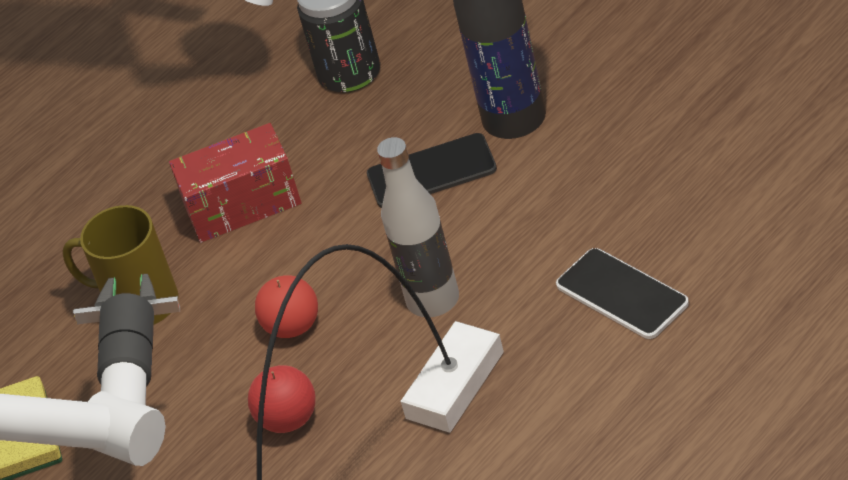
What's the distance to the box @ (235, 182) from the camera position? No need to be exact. 3.0 m
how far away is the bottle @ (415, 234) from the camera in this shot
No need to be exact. 2.8 m
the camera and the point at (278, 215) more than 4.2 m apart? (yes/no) no
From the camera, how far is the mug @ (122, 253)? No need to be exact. 3.0 m
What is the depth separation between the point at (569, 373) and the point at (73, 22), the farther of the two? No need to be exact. 0.6 m
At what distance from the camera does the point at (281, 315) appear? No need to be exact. 2.5 m
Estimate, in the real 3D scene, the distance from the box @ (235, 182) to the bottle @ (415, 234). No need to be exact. 0.3 m
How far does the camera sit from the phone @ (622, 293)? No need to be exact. 2.9 m
